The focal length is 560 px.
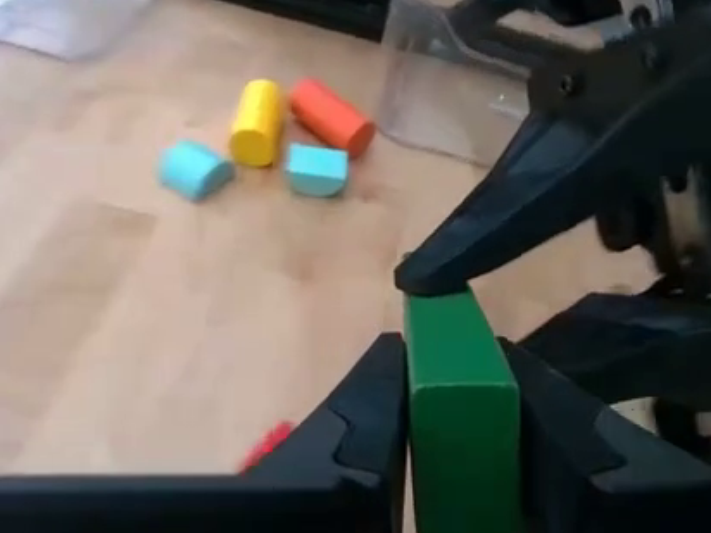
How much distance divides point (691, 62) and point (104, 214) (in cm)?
29.1

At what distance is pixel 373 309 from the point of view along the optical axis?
307mm

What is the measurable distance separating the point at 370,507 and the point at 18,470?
218 millimetres

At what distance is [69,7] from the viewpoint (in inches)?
17.75

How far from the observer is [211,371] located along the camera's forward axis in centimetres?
26.3

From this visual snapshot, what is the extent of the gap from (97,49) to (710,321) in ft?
1.44

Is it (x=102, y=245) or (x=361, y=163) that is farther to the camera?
(x=361, y=163)

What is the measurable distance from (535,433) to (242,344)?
0.725 ft

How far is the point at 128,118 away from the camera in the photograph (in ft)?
1.23

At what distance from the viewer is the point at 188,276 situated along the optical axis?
0.30m

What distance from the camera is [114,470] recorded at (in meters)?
0.23

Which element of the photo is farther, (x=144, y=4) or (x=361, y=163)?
(x=144, y=4)

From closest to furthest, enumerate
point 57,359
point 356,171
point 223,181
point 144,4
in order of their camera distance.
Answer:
point 57,359 < point 223,181 < point 356,171 < point 144,4

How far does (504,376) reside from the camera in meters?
0.08

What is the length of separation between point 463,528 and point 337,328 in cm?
21.7

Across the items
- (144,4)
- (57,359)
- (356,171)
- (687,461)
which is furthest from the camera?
(144,4)

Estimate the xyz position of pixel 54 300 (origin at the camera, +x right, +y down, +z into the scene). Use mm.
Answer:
(-143, 16, 272)

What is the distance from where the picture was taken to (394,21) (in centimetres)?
38.8

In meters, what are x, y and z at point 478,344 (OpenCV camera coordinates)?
(0.020, 0.012, 0.087)

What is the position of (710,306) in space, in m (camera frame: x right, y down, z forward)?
(0.087, 0.010, 0.132)

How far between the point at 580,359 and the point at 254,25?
46.3 centimetres

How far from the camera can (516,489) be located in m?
0.08

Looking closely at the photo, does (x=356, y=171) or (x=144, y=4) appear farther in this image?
(x=144, y=4)
